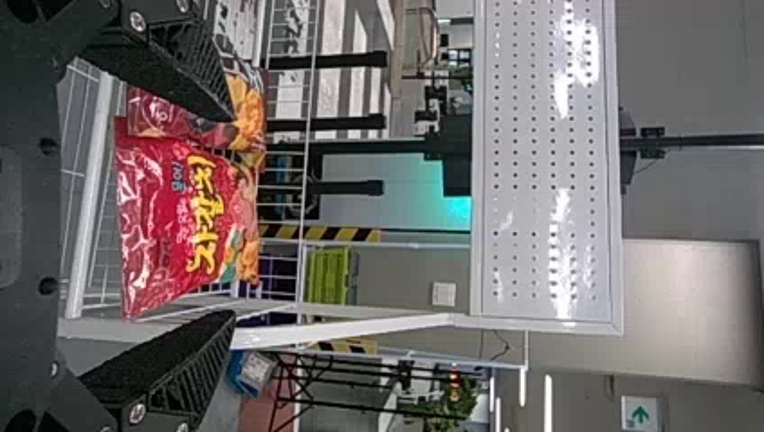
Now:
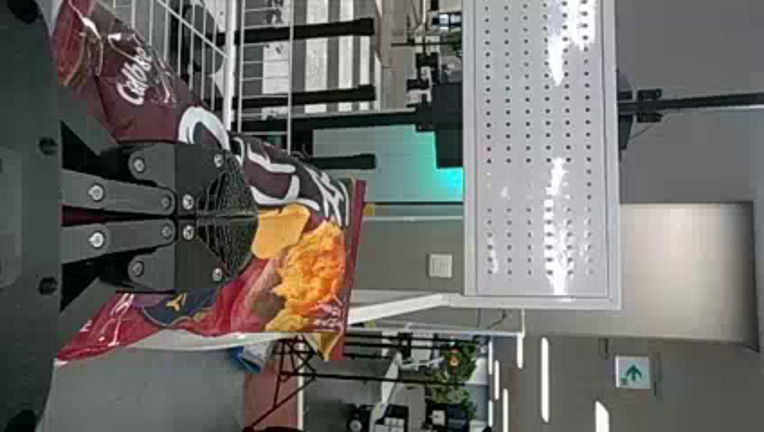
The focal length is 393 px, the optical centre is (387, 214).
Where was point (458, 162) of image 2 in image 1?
[466, 191]
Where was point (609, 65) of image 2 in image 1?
[612, 101]
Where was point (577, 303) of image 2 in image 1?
[580, 327]
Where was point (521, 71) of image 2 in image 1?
[528, 103]
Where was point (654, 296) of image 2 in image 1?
[660, 333]
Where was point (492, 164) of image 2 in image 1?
[499, 190]
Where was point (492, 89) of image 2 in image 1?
[501, 119]
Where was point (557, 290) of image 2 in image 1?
[560, 314]
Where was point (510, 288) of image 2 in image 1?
[514, 310]
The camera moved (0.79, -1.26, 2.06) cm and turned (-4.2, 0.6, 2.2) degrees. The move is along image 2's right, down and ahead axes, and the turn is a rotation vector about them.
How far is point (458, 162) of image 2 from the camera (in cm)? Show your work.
Same point in image 1: (466, 191)
Lens distortion: small
With the camera's turn undone = (466, 191) rotated by (4.2, -0.6, -2.2) degrees = (461, 159)
Disparity in x = 461 - 458 = 3 px, too small to triangulate
Depth by eye ~ 156.4 cm
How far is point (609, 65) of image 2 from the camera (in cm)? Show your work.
Same point in image 1: (612, 101)
Lens distortion: small
With the camera's turn undone = (612, 101) rotated by (4.2, -0.6, -2.2) degrees = (607, 61)
Disparity in y = 61 - 65 = -4 px, too small to triangulate
Depth by eye ~ 49.9 cm
